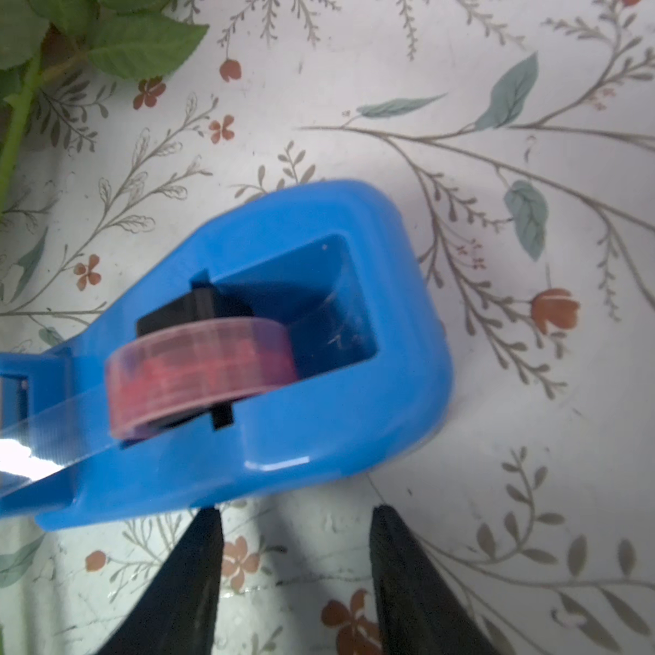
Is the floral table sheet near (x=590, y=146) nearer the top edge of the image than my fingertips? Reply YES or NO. YES.
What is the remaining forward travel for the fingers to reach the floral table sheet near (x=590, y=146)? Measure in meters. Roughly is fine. 0.05 m in the pointing direction.
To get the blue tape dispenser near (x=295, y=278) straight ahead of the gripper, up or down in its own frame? It's up in the gripper's frame.
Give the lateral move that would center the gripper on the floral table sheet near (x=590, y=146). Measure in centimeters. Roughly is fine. Around 8 cm to the right.
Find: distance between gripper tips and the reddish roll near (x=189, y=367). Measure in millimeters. The gap is 50 mm.
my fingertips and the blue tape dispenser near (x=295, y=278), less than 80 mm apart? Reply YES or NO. YES
